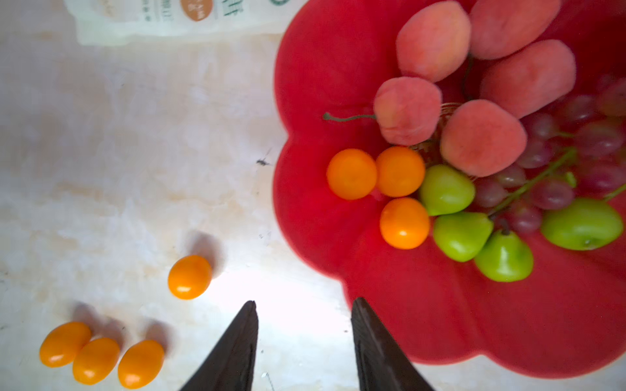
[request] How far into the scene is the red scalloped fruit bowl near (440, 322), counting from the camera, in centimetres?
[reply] 13.8 cm or so.
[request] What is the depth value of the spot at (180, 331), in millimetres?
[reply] Close to 207 mm.
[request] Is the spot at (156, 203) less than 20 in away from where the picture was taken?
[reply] yes
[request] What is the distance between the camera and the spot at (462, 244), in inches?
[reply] The spot at (462, 244) sits about 5.5 in away.
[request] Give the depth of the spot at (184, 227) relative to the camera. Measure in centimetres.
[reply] 19.8 cm, roughly.
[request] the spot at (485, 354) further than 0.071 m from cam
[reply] yes
